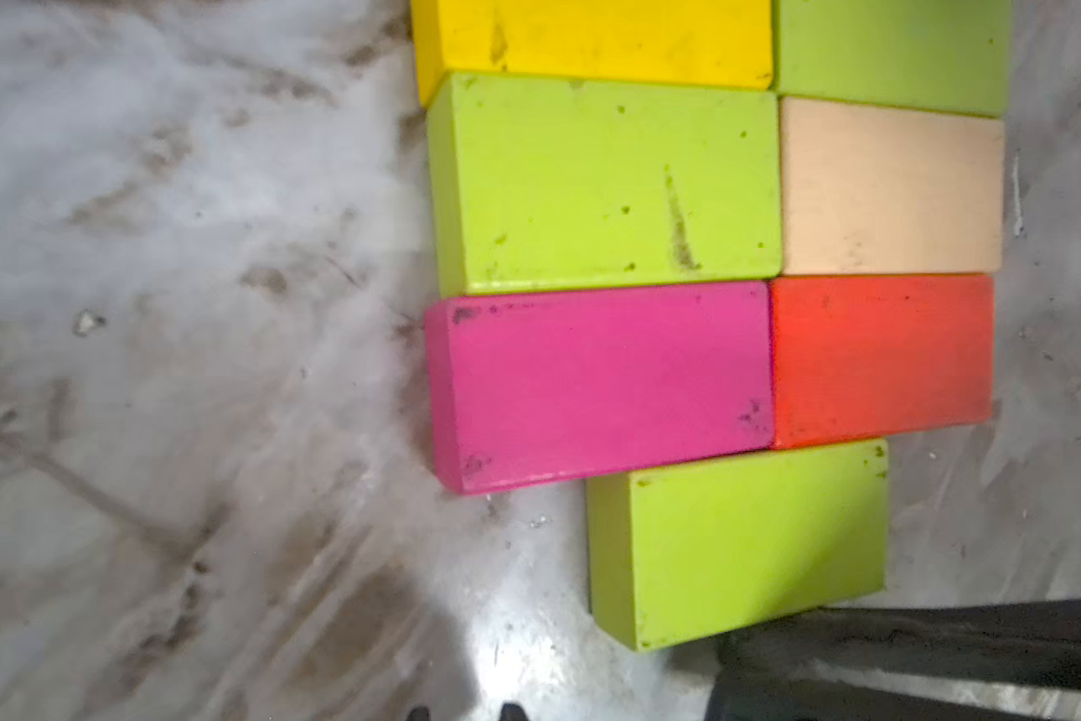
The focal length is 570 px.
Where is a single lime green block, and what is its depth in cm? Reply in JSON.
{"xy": [737, 541], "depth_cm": 10.2}
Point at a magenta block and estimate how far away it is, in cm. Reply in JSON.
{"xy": [599, 385], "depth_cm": 9.1}
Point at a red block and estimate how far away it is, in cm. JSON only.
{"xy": [880, 360], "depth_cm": 11.0}
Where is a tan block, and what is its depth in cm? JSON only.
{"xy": [889, 189], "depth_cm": 10.8}
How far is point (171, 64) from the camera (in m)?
0.082
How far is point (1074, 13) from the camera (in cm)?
14.2
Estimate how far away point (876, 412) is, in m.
0.110
